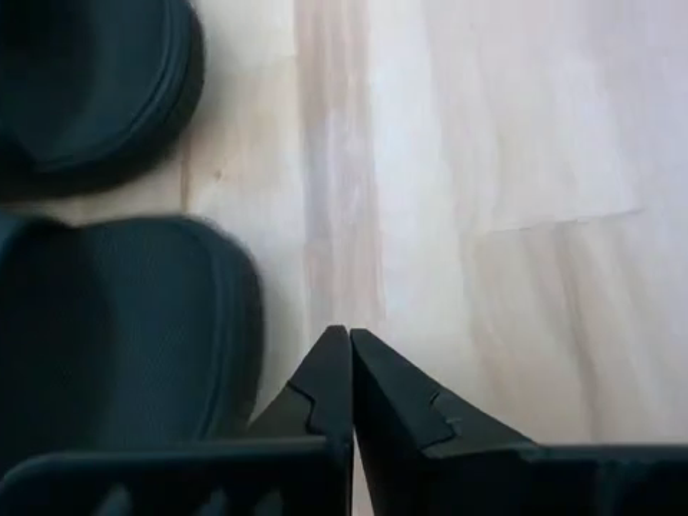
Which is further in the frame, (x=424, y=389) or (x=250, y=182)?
(x=250, y=182)

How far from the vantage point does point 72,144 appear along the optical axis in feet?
0.488

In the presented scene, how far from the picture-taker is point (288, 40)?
0.171 metres

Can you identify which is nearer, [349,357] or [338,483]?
[338,483]

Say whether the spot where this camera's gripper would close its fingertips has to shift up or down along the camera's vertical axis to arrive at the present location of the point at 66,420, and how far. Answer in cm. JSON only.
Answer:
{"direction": "down", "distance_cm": 2.1}

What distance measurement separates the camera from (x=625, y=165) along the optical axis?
131mm

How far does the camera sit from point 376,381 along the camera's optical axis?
7.8 cm

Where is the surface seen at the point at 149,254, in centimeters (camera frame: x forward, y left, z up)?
(12.2, 5.3, 0.1)

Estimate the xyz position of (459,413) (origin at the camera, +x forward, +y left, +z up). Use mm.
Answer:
(66, -16, -22)

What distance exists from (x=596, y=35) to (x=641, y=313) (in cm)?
8.4

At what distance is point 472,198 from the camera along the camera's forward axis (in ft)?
0.453

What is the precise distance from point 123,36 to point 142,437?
5.29 inches

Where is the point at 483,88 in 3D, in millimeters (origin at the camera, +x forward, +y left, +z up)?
(147, -43, 52)

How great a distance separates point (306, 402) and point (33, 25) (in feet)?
0.533

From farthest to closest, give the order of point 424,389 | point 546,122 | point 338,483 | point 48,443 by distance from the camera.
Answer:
point 546,122 → point 48,443 → point 424,389 → point 338,483

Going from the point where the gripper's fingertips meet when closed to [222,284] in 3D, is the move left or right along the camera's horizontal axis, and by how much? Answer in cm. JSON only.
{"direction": "left", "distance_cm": 3.1}

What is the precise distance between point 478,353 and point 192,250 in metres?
0.080

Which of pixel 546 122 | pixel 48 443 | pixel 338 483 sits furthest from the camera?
pixel 546 122

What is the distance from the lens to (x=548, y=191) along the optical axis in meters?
0.134

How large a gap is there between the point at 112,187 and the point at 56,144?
0.91 inches

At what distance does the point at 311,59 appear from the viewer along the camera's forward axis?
166 mm

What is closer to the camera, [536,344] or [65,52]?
[536,344]

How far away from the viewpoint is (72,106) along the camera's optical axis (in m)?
0.154

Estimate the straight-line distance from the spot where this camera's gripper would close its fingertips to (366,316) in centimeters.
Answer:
2.6

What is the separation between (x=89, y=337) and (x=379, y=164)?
0.099 m

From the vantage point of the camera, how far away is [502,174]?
0.453ft

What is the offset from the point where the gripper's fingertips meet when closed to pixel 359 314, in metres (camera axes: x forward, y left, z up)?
(0.026, -0.003, 0.004)
